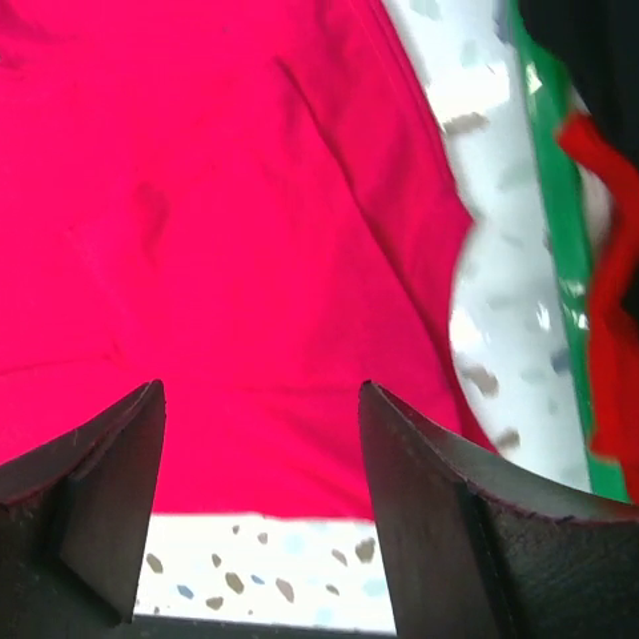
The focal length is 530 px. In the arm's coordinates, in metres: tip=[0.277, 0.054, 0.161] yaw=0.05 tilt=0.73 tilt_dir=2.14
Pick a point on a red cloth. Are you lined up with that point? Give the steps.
Red cloth: at (196, 196)
Going straight down, the gripper lands at: (374, 298)
Offset right in the image ≈ -0.105 m
Offset up in the image ≈ 0.051 m
Image right, in the arm's axes = (cos(yaw), sin(yaw)) = (cos(0.05), sin(0.05)) = (0.999, 0.050)
Image up, in the arm's axes = (-sin(yaw), cos(yaw)) = (-0.050, 0.999)
Move = offset right × image right + offset up × image up = -0.105 × (0.999, 0.050) + 0.051 × (-0.050, 0.999) = (-0.107, 0.046) m
Goal = tip + move = (0.277, 0.054) + (-0.107, 0.046) = (0.170, 0.100) m
Length of the move = √((-0.107)² + 0.046²) = 0.116 m
Lined up (within 0.02 m)? 0.116 ≥ 0.02, so no
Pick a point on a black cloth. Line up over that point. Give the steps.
Black cloth: at (617, 45)
Going straight down, the gripper lands at: (374, 298)
Offset right in the image ≈ 0.080 m
Offset up in the image ≈ 0.090 m
Image right, in the arm's axes = (cos(yaw), sin(yaw)) = (cos(0.05), sin(0.05)) = (0.999, 0.050)
Image up, in the arm's axes = (-sin(yaw), cos(yaw)) = (-0.050, 0.999)
Move = offset right × image right + offset up × image up = 0.080 × (0.999, 0.050) + 0.090 × (-0.050, 0.999) = (0.075, 0.094) m
Goal = tip + move = (0.277, 0.054) + (0.075, 0.094) = (0.352, 0.148) m
Length of the move = √(0.075² + 0.094²) = 0.120 m
Lined up already (within 0.02 m)? 0.120 ≥ 0.02, so no
